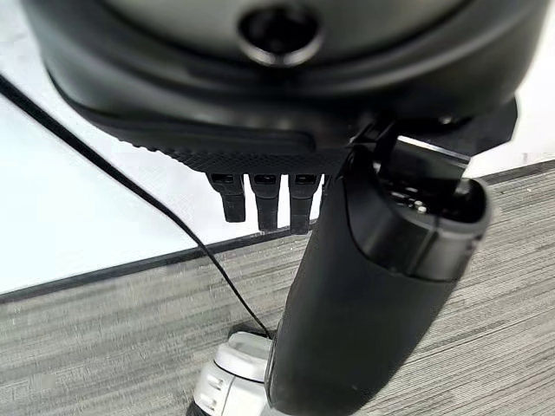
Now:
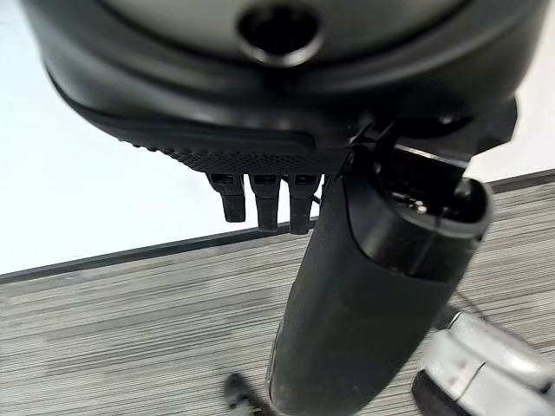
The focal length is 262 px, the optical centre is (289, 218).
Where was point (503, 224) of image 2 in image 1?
hidden
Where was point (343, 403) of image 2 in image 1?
on the gripper
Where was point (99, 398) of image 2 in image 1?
out of view
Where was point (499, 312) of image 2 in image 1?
hidden
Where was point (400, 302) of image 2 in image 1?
on the gripper
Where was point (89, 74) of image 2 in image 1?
on the gripper
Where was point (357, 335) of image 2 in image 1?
on the gripper
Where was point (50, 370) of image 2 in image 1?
out of view
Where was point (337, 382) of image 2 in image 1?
on the gripper
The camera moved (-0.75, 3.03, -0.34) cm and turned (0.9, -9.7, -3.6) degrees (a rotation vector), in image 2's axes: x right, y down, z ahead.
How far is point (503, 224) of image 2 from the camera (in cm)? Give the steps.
In image 1: hidden, so can't triangulate
Depth ≈ 64.1 cm
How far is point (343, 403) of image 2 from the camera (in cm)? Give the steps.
In image 1: it moves with the camera, so can't triangulate
Depth ≈ 8.4 cm
